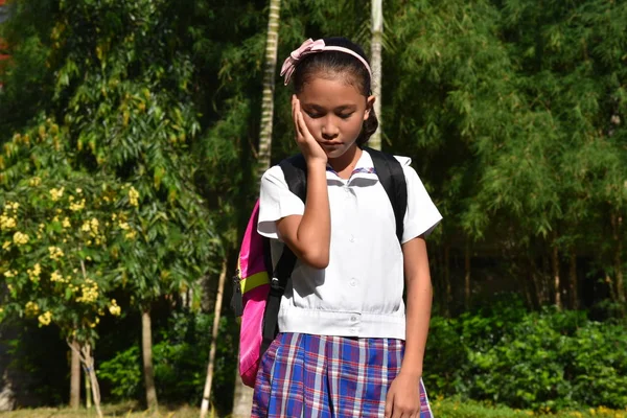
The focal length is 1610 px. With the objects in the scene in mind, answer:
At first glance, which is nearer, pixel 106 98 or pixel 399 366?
pixel 399 366

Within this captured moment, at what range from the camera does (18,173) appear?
1518 cm

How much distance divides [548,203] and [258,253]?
9.78 meters

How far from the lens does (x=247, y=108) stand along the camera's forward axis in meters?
15.0

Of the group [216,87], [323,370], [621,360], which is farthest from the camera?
[216,87]

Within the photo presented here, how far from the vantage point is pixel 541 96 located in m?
14.0

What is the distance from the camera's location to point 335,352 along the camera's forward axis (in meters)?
3.57

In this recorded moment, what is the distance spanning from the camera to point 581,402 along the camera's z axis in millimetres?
13479

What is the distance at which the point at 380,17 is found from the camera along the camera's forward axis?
1163 centimetres

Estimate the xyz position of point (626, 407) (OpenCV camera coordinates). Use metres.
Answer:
(2.53, 1.60, 13.05)

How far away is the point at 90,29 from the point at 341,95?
1215cm

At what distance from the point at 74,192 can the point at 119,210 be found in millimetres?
1171

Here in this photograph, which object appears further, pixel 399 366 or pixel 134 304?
pixel 134 304

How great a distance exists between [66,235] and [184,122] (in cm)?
286

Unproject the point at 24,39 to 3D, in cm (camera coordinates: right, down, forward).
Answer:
(-308, -181, 1717)

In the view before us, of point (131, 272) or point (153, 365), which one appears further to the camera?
point (153, 365)

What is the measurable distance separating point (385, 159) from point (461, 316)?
11361mm

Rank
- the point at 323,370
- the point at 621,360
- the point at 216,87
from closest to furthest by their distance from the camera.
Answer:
1. the point at 323,370
2. the point at 621,360
3. the point at 216,87

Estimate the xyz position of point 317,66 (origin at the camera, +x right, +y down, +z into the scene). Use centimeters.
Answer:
(1, -32, 364)

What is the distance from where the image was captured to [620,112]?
13.6 metres

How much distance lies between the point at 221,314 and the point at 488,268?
2.90 m

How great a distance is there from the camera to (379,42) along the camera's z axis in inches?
452

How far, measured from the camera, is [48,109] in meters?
16.2
